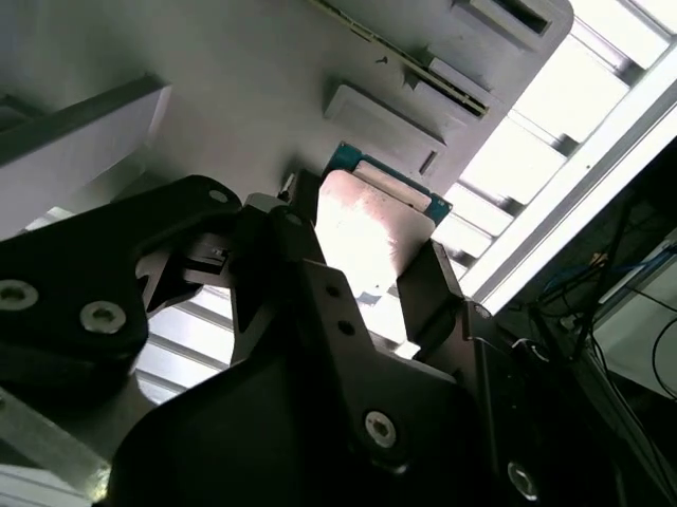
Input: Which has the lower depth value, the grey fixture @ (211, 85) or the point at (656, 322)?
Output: The grey fixture @ (211, 85).
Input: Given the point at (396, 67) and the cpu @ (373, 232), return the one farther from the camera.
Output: The point at (396, 67).
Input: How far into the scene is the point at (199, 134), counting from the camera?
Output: Approximately 0.204 meters.
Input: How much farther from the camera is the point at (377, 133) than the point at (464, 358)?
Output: Approximately 0.090 meters.
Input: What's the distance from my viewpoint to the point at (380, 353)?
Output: Approximately 0.082 meters.
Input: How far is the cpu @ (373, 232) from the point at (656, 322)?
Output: Approximately 1.336 meters.
